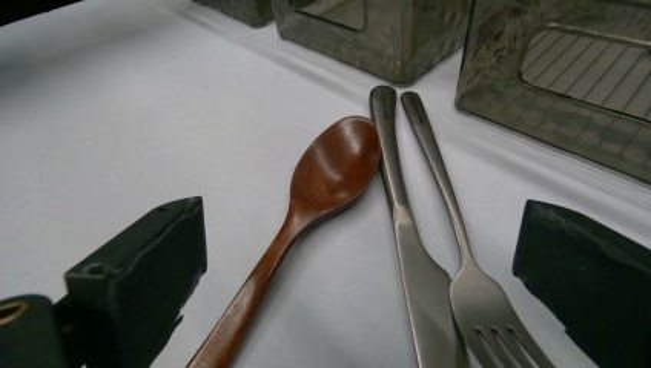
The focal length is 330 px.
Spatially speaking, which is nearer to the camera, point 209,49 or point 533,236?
point 533,236

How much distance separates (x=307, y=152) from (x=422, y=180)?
0.063 meters

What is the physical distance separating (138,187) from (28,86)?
0.738ft

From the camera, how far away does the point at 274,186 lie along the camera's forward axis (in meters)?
0.186

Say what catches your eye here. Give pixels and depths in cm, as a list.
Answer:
- steel knife (407, 246): 14.8 cm
- steel fork (465, 253): 14.2 cm
- wooden spoon (330, 174): 17.1 cm

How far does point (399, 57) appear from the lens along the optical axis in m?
0.219

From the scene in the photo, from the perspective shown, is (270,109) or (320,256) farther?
(270,109)

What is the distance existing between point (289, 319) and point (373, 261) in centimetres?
4.4

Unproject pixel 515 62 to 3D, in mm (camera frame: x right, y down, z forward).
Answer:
(96, -62, 167)

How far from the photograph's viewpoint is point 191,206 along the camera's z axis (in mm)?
80

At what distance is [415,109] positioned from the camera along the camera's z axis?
20.9cm

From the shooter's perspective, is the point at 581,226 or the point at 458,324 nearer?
the point at 581,226

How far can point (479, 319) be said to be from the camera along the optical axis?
4.82 inches

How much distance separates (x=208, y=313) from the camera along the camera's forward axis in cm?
14.2

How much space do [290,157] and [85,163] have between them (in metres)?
0.144

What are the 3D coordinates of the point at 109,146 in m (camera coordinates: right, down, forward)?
(-0.152, -0.026, 0.233)

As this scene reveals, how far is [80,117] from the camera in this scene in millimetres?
265

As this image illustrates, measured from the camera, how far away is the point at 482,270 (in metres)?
0.139
